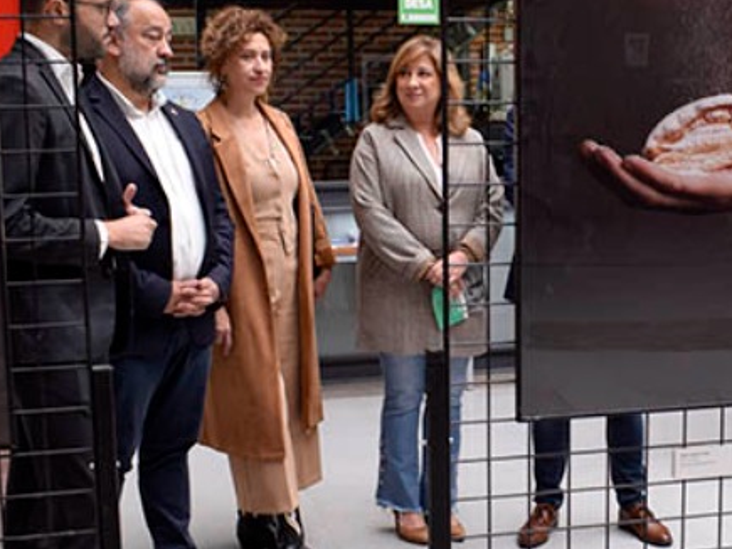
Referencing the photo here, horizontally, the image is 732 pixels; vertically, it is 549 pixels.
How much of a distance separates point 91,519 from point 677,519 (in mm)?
1789

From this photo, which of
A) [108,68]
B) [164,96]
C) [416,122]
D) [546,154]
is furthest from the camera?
[164,96]

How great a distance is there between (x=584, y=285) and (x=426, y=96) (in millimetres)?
1696

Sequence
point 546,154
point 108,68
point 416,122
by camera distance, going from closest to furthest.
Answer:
point 546,154 < point 108,68 < point 416,122

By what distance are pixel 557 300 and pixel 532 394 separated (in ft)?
0.54

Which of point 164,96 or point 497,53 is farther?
point 164,96

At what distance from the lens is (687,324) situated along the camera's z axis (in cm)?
221

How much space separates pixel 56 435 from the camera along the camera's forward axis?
274 cm

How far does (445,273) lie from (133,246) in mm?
855

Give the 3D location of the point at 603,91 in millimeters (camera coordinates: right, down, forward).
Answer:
(380, -294, 2099)

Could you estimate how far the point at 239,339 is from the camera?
144 inches

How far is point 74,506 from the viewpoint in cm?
284

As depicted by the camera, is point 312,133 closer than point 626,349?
No

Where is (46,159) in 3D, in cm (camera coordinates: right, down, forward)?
(-63, -23, 278)

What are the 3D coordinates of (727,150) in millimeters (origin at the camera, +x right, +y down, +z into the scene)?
(604, -209, 2162)

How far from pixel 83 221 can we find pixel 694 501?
9.47 ft

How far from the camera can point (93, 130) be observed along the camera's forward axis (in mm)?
3043

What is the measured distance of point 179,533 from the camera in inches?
139

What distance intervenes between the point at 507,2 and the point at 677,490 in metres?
1.83

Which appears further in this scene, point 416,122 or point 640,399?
point 416,122

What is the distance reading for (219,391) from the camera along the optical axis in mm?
3717

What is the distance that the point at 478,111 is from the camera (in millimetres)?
5526

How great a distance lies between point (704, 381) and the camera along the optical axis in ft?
7.34
